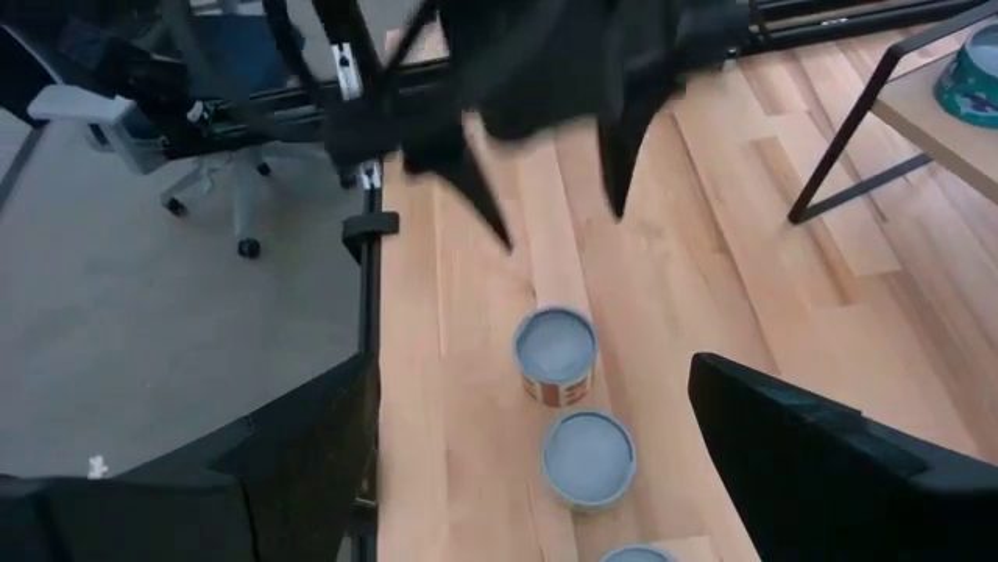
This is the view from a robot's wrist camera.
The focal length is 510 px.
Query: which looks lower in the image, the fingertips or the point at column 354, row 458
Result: the point at column 354, row 458
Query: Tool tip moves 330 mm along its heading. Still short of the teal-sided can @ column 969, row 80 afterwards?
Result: nope
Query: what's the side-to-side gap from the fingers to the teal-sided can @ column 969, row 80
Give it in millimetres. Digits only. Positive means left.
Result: -287
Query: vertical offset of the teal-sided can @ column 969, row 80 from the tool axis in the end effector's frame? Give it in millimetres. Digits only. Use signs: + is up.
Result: +65
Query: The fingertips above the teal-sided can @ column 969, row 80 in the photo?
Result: nope
